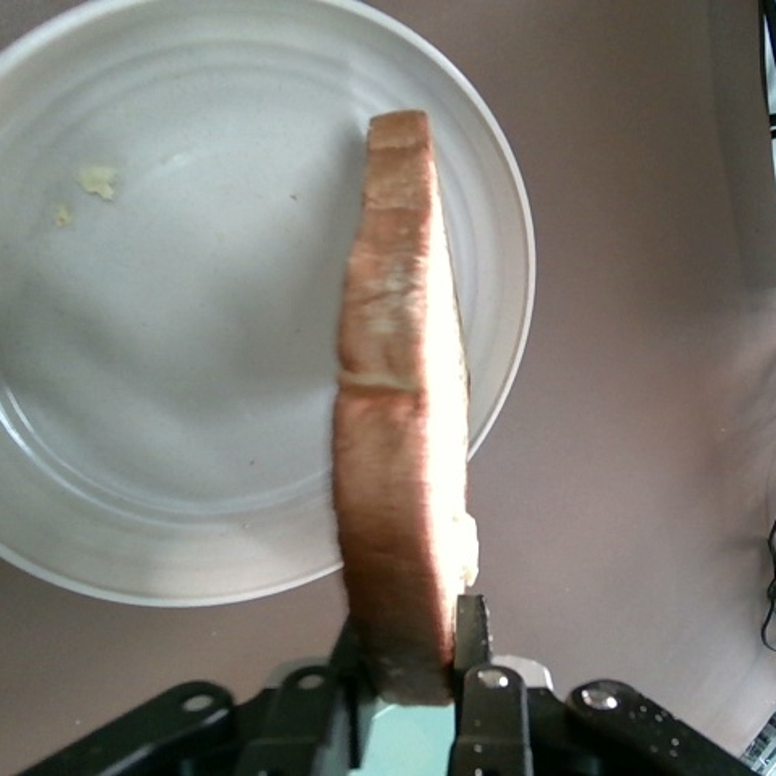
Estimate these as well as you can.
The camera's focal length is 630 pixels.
**Scanning sideways across the image, starting from which edge, left or right, would the plate at (131, 372) turn up later?**
Right.

**Does the right side of the frame lie nearer to the plate at (131, 372) than the left side does?**
No.

